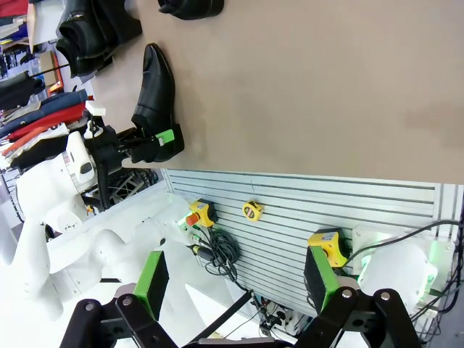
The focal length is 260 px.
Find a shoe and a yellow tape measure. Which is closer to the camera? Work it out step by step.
Shoe: pixel (187, 10), depth ≈ 35.2 cm
Yellow tape measure: pixel (251, 209), depth ≈ 75.4 cm
Comparison: 35.2 < 75.4
Closer: shoe
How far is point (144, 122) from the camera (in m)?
0.547
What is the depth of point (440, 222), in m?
0.385
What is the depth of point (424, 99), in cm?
24.0
